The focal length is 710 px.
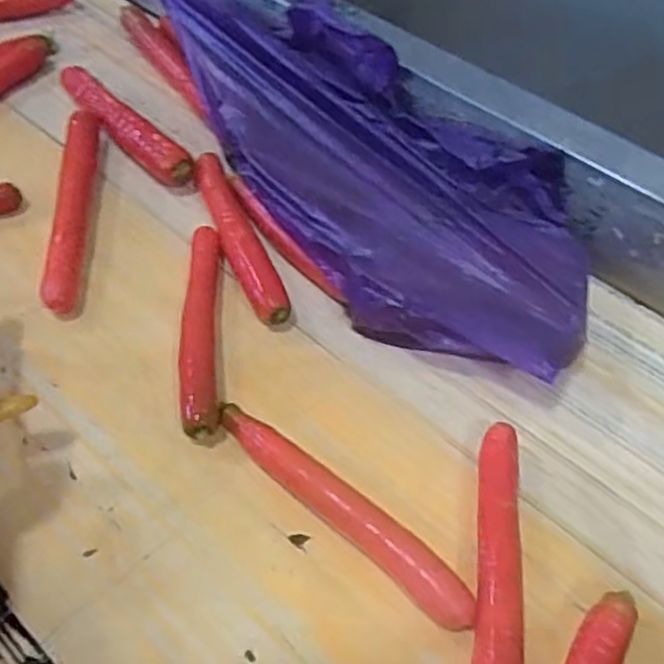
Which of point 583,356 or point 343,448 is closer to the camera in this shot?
point 343,448

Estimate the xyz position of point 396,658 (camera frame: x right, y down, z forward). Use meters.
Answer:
(0.046, 0.235, 0.510)

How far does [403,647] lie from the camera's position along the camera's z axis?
51.4 cm

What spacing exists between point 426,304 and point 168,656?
1.161 ft

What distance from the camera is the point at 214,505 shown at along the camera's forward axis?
57.5cm

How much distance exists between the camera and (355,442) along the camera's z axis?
622mm

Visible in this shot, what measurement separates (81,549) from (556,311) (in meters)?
0.452

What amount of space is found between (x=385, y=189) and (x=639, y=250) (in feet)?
0.839

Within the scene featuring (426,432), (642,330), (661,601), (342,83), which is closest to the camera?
(661,601)

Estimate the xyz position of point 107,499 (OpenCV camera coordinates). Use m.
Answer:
(-0.183, 0.137, 0.570)

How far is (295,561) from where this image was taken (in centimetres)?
54.9

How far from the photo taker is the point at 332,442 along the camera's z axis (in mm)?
621

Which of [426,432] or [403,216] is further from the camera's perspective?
[403,216]

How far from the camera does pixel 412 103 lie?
0.772 metres

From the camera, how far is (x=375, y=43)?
0.750 m

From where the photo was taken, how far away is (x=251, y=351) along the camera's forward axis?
2.225ft

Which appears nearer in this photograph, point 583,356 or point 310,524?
point 310,524

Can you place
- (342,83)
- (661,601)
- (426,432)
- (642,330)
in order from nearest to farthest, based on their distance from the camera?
(661,601) → (426,432) → (642,330) → (342,83)

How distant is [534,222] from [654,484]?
270 mm

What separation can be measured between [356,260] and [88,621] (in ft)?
1.241

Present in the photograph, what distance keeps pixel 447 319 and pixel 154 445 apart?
279 mm

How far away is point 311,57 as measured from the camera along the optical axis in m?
0.812

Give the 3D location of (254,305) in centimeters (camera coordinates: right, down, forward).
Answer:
(-7.6, -2.6, 69.5)
